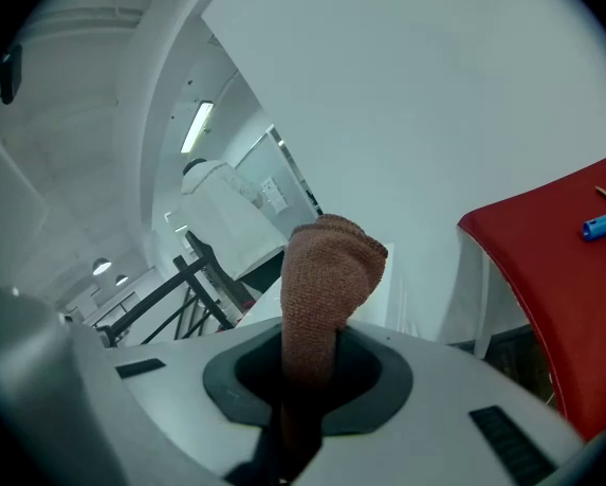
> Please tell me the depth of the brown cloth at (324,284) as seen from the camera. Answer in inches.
2.8 in
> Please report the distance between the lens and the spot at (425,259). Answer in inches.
16.0 in
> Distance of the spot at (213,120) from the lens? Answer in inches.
95.5 in
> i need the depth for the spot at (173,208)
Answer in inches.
121.5 in
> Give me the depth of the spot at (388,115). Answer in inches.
11.3 in
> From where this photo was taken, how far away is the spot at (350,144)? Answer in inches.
14.4 in
